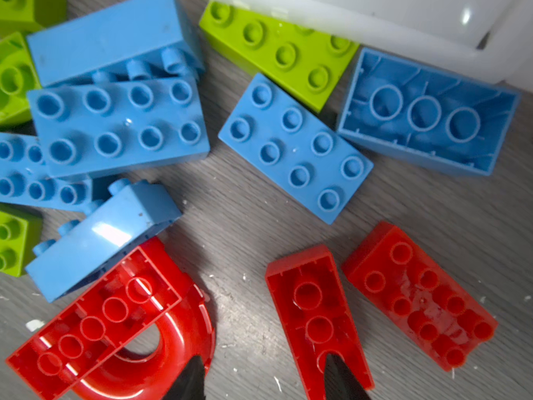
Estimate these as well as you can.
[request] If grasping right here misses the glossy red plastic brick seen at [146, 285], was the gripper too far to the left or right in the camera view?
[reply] right
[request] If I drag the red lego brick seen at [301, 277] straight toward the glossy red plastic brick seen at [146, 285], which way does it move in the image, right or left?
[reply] left
